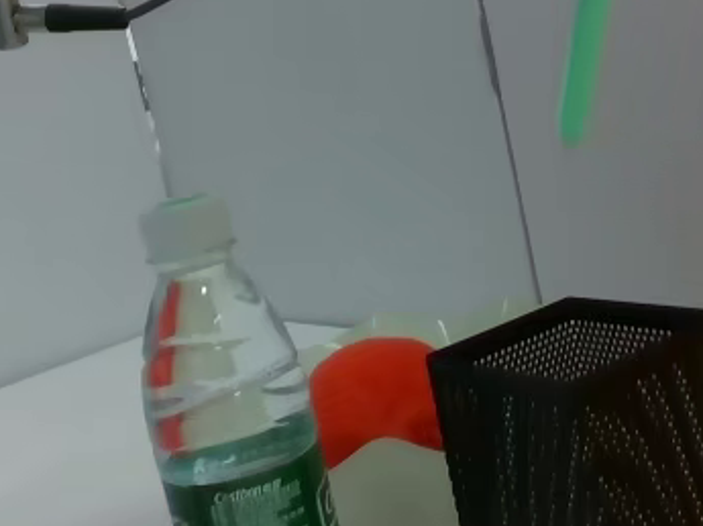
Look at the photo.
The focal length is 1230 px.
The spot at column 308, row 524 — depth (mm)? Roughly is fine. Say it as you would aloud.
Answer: Four hundred forty-five millimetres
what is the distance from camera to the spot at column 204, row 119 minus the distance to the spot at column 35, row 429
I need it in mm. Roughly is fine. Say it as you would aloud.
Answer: One hundred forty-three millimetres
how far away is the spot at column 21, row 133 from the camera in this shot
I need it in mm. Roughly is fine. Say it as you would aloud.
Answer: Nine hundred ninety-nine millimetres
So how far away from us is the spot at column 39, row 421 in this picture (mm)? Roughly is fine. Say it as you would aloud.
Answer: Eight hundred eighty-two millimetres
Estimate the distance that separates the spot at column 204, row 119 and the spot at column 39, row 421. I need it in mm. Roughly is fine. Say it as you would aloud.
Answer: Two hundred eighty millimetres
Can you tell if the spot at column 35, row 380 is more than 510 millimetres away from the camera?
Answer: Yes
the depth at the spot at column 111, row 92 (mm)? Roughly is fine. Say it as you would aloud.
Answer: One thousand forty-four millimetres
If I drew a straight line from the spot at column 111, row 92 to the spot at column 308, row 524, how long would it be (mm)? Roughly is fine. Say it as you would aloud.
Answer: Six hundred seventy-two millimetres
